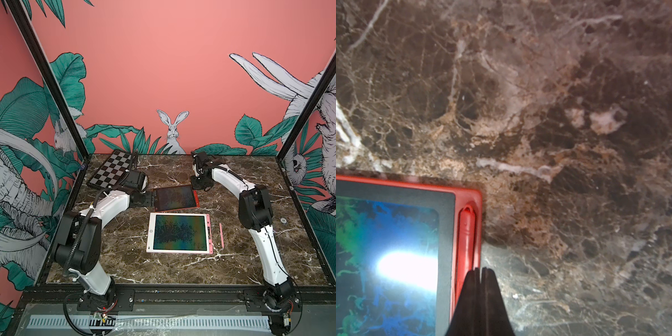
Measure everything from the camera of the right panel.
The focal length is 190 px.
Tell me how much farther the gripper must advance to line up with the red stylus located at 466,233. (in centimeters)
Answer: I'd say 1.9cm.
